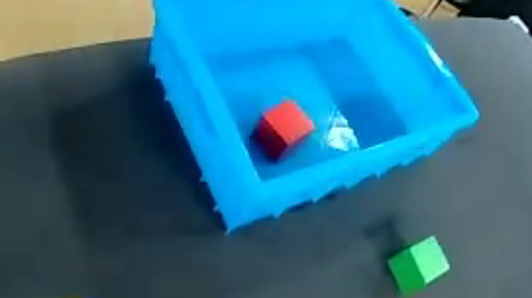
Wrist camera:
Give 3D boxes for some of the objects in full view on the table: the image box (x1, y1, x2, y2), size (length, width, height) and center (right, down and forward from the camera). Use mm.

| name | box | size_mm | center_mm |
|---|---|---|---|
| green cube | [389, 237, 450, 294] | [31, 29, 30] | [112, 87, 283] |

